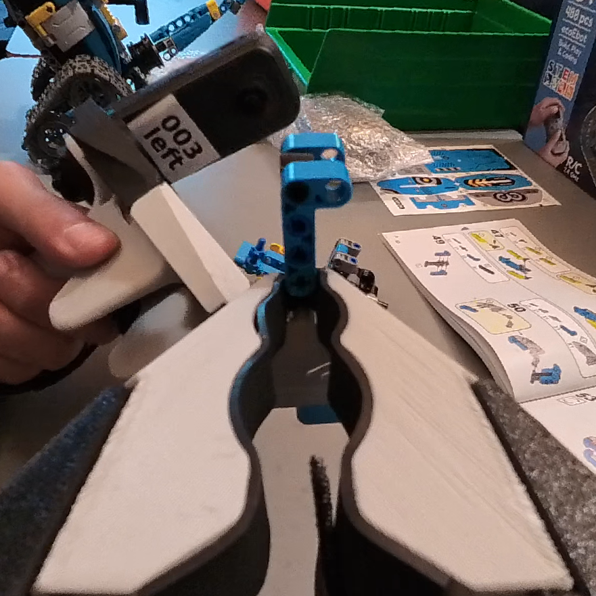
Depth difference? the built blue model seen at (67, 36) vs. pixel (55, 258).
264 mm
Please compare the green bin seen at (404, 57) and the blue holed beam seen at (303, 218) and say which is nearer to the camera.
the blue holed beam
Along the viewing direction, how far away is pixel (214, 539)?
67 mm
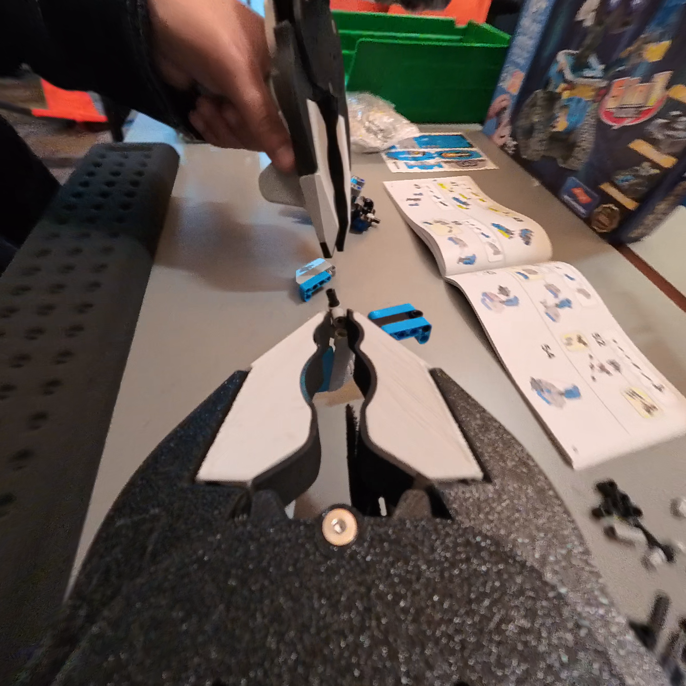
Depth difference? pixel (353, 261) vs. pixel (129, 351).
77 mm
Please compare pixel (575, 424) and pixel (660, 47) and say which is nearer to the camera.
pixel (575, 424)
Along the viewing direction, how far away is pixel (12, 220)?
272 mm
